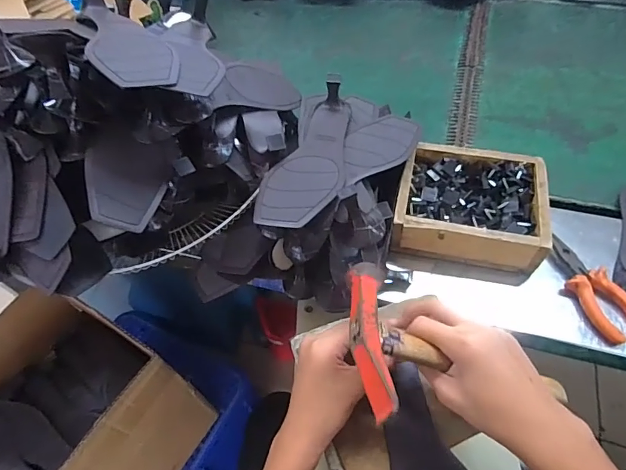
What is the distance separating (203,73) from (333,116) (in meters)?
0.195

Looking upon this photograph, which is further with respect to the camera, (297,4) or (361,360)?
(297,4)

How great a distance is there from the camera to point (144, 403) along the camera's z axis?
0.665 meters

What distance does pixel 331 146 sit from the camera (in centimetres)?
52.3

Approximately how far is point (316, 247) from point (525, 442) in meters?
0.262

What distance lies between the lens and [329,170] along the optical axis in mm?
493

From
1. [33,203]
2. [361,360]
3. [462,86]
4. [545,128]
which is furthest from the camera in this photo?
[462,86]

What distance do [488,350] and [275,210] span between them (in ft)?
0.783

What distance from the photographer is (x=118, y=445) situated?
0.645m

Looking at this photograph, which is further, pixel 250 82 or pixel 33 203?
pixel 250 82

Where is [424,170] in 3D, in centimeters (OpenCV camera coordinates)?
(15.2, -8.8, 57.7)

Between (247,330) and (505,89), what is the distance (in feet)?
3.039

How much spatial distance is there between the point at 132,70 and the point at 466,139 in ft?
1.679

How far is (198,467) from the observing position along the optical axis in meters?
0.901

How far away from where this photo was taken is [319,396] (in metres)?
0.370

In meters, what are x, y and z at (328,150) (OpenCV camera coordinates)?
(0.019, -0.103, 0.519)

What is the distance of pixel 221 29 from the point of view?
98.6 centimetres

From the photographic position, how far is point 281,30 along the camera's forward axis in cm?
95.4

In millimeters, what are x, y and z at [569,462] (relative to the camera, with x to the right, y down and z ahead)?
(186, 165, 308)

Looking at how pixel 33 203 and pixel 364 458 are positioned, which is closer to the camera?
pixel 364 458

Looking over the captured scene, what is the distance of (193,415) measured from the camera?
837 millimetres

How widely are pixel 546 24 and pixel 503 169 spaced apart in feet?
1.599

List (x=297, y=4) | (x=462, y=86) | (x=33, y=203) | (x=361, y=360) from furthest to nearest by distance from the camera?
(x=297, y=4), (x=462, y=86), (x=33, y=203), (x=361, y=360)
